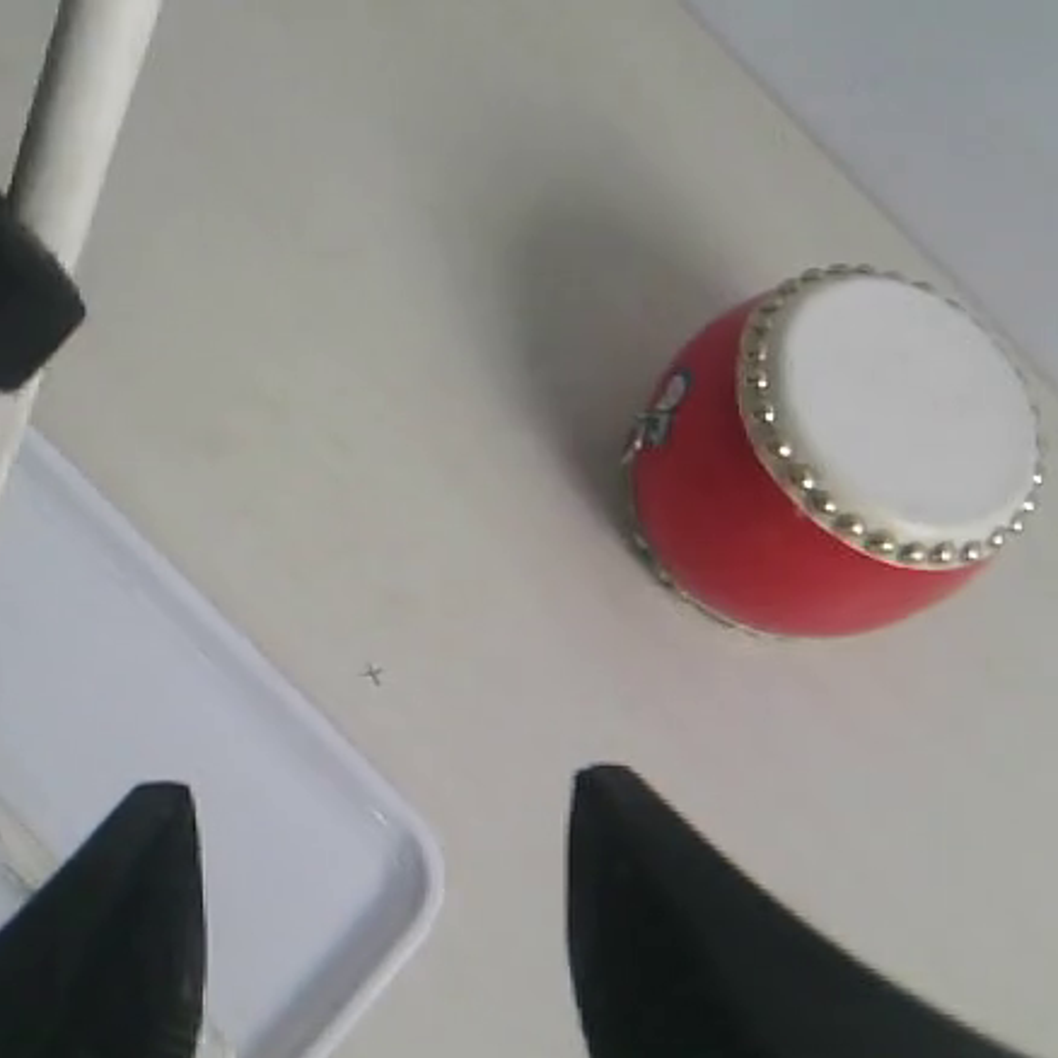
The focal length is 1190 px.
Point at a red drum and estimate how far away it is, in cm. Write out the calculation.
Pixel: (832, 460)
Opposite edges: (752, 299), (904, 615)
Size in the image = √((904 − 752)² + (615 − 299)²) = 351 px
Actual size ≈ 12.9 cm
Distance from the camera = focal length × actual size ÷ size in the image = 1190 × 12.9 ÷ 351 = 43.7 cm
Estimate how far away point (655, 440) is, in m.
0.46
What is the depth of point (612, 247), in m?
0.56
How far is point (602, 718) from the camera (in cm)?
46.6
